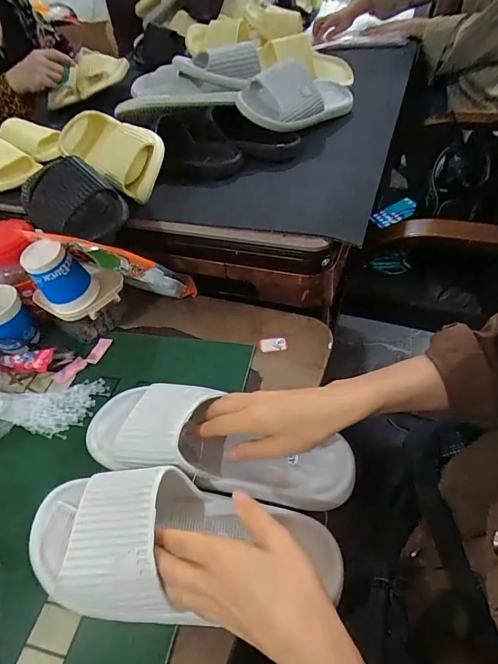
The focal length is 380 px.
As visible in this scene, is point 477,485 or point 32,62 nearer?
point 477,485

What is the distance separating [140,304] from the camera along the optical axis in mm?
619

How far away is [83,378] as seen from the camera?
0.53 metres

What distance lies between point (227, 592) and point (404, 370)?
0.25m

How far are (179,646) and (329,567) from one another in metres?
0.14

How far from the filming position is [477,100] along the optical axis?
1155mm

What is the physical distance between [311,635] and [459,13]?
1498mm

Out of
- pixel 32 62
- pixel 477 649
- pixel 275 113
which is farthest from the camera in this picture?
pixel 32 62

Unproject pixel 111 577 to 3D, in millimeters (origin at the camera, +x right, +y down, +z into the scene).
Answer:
(-111, 198, 308)

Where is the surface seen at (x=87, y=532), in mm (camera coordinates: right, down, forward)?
(-141, 175, 332)

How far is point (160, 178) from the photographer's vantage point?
2.133 ft

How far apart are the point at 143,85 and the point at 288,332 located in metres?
0.61

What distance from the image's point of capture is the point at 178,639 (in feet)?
1.06

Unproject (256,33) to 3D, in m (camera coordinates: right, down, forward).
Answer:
(0.017, -0.650, 0.832)

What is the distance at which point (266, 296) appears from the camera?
23.74 inches

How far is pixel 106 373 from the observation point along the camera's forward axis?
0.53 metres

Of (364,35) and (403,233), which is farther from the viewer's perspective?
(364,35)

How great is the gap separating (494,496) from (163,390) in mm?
348

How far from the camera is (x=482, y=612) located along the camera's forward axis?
31.5cm

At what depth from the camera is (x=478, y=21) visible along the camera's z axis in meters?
0.97

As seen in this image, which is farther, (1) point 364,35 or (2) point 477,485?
(1) point 364,35

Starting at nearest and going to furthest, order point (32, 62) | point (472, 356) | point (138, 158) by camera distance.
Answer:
1. point (472, 356)
2. point (138, 158)
3. point (32, 62)

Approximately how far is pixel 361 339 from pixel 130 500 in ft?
4.11
